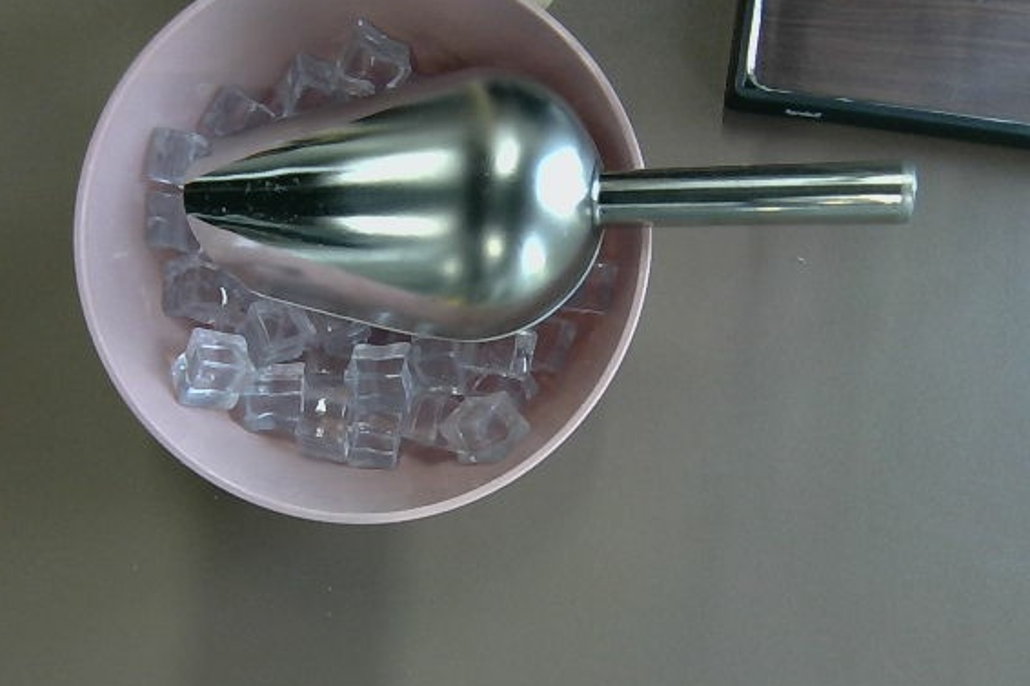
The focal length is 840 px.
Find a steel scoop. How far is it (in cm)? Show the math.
Pixel: (443, 208)
Edge pixels: (519, 76), (574, 286)
Span in pixels = √((574 − 519)² + (286 − 76)²) = 217 px
True span ≈ 7.1 cm
Distance = focal length × true span / span in pixels = 840 × 7.1 / 217 = 27.5 cm
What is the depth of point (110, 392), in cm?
38.7
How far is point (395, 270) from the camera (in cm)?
28.7
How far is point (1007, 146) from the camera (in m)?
0.379
